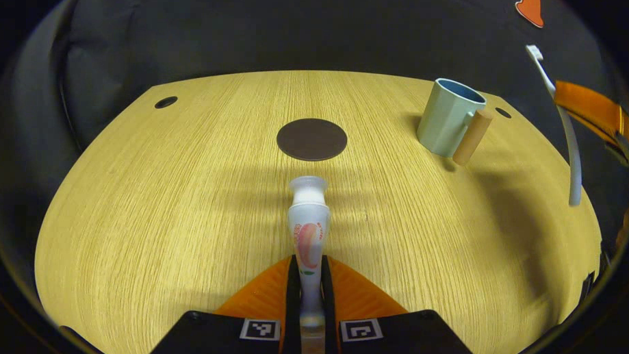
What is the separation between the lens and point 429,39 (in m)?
0.395

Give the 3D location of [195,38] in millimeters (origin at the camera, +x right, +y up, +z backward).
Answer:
(-292, 385, -372)

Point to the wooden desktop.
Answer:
[181,207]

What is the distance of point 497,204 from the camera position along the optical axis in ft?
0.772

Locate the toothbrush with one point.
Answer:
[573, 155]

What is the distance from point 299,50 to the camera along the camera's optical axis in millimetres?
442

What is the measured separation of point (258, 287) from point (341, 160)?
0.217 metres

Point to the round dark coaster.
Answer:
(311, 138)

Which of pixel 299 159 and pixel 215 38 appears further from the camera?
pixel 215 38

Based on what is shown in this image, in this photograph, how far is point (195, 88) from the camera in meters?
0.433

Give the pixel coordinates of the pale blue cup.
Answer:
[447,115]

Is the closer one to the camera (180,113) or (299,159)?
(299,159)

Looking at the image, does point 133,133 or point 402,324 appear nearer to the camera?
point 402,324

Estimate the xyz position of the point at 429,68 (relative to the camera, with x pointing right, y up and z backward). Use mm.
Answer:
(320, 336, -474)

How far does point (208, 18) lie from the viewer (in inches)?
13.07

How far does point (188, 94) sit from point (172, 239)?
39.7 cm

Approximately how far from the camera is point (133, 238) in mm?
187

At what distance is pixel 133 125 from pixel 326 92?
428 millimetres

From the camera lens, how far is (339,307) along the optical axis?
0.259 feet

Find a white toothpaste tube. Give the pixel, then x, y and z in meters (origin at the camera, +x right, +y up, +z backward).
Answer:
(308, 231), at (-0.003, -0.034, -0.116)

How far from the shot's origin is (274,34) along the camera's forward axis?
0.400 metres

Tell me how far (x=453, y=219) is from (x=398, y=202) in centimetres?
7.8
